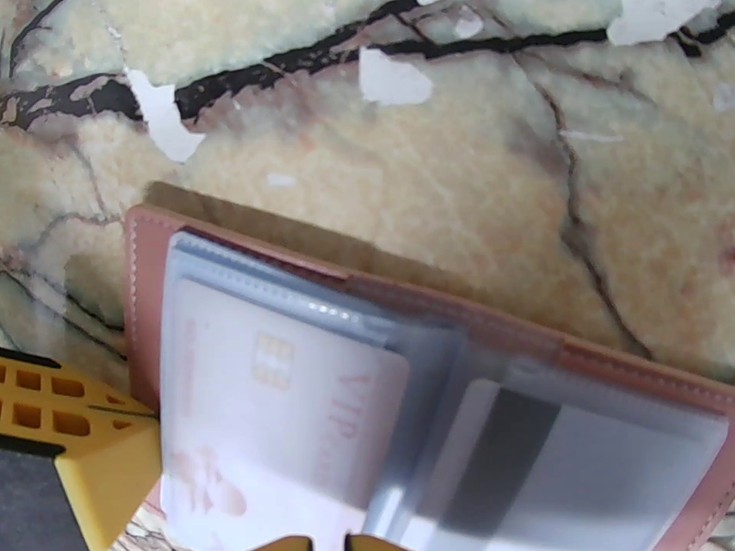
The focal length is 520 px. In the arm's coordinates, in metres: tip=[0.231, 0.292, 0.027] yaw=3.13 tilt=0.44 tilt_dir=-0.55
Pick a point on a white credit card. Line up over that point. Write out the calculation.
White credit card: at (279, 410)
Spot straight below the gripper: (369, 474)
Gap right in the picture: about -0.020 m
Gap up in the picture: about 0.012 m
Picture right, in the arm's axes = (cos(yaw), sin(yaw)) = (cos(3.13), sin(3.13)) = (-1.000, 0.012)
Picture up, in the arm's axes = (-sin(yaw), cos(yaw)) = (-0.012, -1.000)
Move = gap right * picture right + gap up * picture up = -0.020 * (-1.000, 0.012) + 0.012 * (-0.012, -1.000) = (0.020, -0.012) m
Goal = tip + move = (0.231, 0.292) + (0.020, -0.012) = (0.251, 0.280) m
Distance to move = sqrt(0.020^2 + (-0.012)^2) = 0.023 m
Lined up before the move (within 0.02 m)? 0.023 >= 0.02, so no
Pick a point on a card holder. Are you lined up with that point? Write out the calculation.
Card holder: at (496, 336)
Spot straight below the gripper: (369, 474)
Gap right in the picture: about 0.022 m
Gap up in the picture: about 0.032 m
Picture right, in the arm's axes = (cos(yaw), sin(yaw)) = (cos(3.13), sin(3.13)) = (-1.000, 0.012)
Picture up, in the arm's axes = (-sin(yaw), cos(yaw)) = (-0.012, -1.000)
Move = gap right * picture right + gap up * picture up = 0.022 * (-1.000, 0.012) + 0.032 * (-0.012, -1.000) = (-0.022, -0.032) m
Goal = tip + move = (0.231, 0.292) + (-0.022, -0.032) = (0.209, 0.260) m
Distance to move = sqrt((-0.022)^2 + (-0.032)^2) = 0.039 m
Lined up (within 0.02 m)? 0.039 >= 0.02, so no
